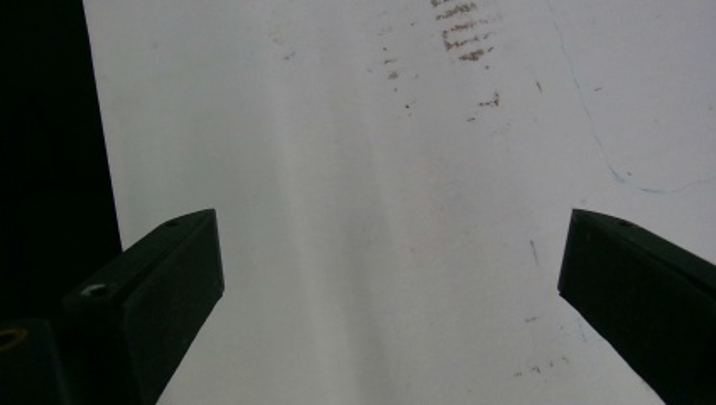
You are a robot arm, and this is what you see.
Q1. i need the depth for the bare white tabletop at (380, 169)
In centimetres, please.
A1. 22.6 cm.

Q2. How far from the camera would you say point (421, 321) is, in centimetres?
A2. 21.3 cm.

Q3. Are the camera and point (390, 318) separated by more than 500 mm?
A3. No.

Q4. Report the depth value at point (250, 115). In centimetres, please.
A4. 23.0 cm.

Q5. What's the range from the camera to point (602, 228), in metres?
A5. 0.083 m.

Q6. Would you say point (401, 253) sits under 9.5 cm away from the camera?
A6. No.

